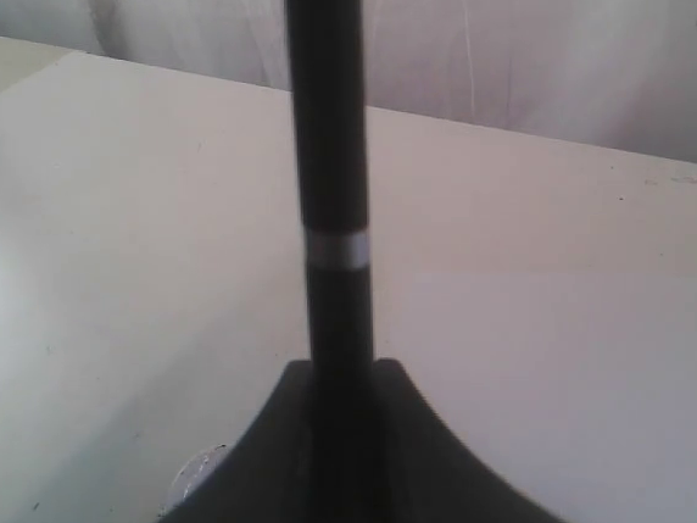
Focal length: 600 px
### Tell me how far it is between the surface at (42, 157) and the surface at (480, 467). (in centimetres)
85.3 cm

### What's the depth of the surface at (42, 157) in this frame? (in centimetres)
79.8 cm

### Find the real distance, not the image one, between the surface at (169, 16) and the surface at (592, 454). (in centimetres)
94.2 cm

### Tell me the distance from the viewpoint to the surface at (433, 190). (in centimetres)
58.9 cm

